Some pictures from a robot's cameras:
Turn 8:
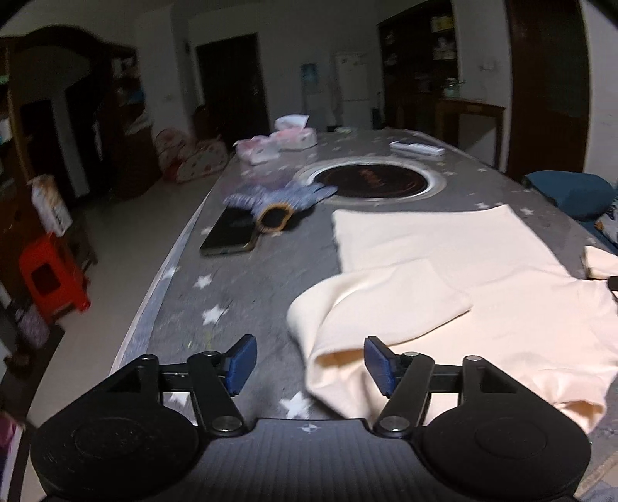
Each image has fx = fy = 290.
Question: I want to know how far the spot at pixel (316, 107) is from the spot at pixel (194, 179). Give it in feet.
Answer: 8.1 ft

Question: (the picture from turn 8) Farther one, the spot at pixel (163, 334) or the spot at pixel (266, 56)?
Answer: The spot at pixel (266, 56)

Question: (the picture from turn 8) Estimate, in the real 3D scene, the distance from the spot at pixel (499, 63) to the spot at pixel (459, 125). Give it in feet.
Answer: 3.3 ft

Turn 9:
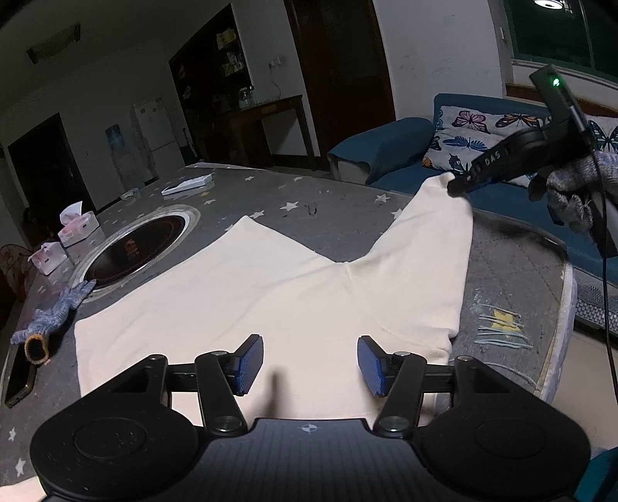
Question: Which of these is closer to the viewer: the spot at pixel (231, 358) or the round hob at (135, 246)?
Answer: The spot at pixel (231, 358)

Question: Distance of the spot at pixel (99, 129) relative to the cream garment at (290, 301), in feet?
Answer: 16.5 ft

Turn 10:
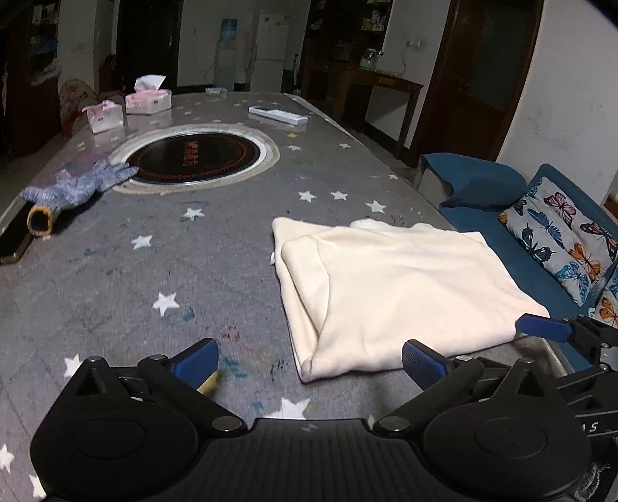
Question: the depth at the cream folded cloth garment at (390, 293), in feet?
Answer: 0.7 ft

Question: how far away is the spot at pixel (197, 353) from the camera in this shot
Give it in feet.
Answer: 0.4 ft

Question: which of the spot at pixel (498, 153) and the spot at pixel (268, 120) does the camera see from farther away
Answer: The spot at pixel (498, 153)

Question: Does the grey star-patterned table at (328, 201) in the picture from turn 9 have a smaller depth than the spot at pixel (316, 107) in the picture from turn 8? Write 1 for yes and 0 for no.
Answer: 1

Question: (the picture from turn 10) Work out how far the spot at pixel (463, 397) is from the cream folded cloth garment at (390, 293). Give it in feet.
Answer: 0.5 ft

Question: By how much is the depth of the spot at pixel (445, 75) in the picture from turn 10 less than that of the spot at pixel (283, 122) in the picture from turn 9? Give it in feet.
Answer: 3.0 ft

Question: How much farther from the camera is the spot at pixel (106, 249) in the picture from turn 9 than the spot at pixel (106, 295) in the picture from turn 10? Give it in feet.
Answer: 1.0 ft

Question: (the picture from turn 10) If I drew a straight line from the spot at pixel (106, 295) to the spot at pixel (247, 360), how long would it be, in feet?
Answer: 0.5 ft

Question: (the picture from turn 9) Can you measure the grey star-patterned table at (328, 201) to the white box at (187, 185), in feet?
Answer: 1.5 ft

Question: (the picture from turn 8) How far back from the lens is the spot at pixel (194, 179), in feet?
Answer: 10.5 ft

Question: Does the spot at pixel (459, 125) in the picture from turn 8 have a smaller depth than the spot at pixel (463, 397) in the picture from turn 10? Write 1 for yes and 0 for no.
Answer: 0

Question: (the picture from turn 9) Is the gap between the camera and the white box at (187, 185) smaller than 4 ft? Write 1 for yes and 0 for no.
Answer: 1

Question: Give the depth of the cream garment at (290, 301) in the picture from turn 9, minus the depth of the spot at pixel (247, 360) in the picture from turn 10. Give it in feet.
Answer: 0.2 ft

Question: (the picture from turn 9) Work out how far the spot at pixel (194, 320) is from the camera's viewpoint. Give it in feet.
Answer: 0.8 ft

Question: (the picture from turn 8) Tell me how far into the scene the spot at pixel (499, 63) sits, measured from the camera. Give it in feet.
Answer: 5.3 ft

